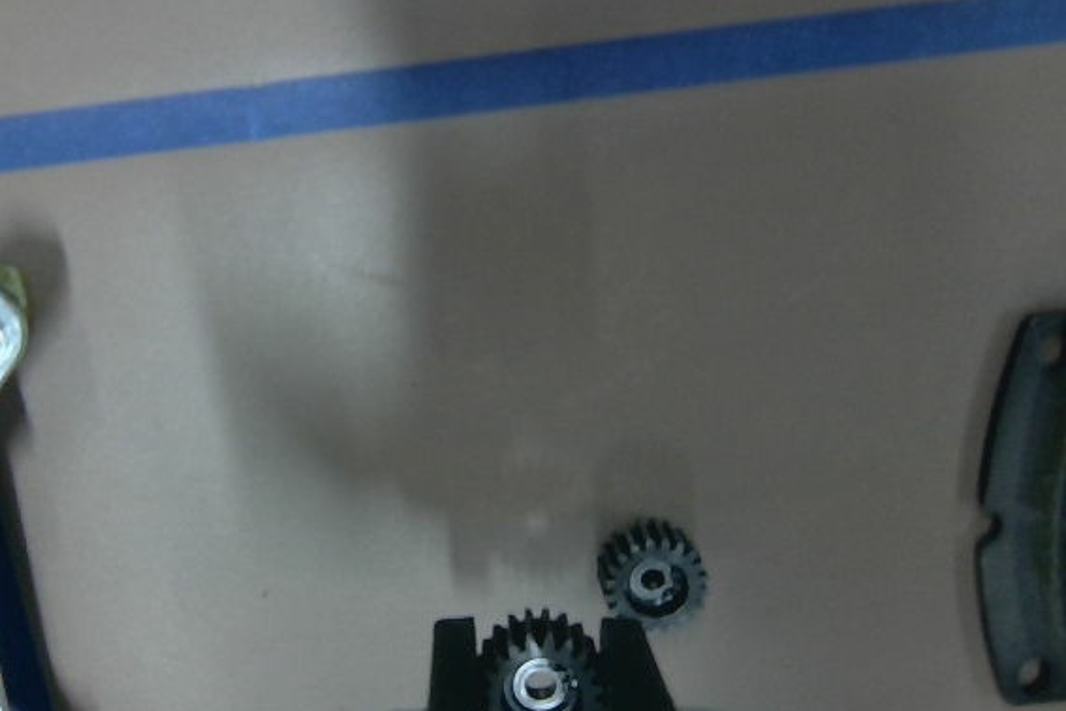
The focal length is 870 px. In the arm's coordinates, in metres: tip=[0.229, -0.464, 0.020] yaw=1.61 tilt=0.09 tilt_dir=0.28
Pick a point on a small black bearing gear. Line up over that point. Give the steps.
Small black bearing gear: at (536, 659)
Where the gripper would land: (537, 673)
Offset right in the picture: about -0.002 m
Offset up in the picture: about 0.010 m
Picture right, in the arm's axes = (cos(yaw), sin(yaw)) = (cos(1.61), sin(1.61)) = (-0.039, 0.999)
Picture up, in the arm's axes = (-sin(yaw), cos(yaw)) = (-0.999, -0.039)
Move = offset right * picture right + offset up * picture up = -0.002 * (-0.039, 0.999) + 0.010 * (-0.999, -0.039) = (-0.010, -0.002) m
Target = tip + move = (0.229, -0.464) + (-0.010, -0.002) = (0.219, -0.466) m
Distance to move = sqrt((-0.010)^2 + (-0.002)^2) = 0.010 m
Lined up before the move (within 0.02 m)? 0.010 < 0.02, so yes
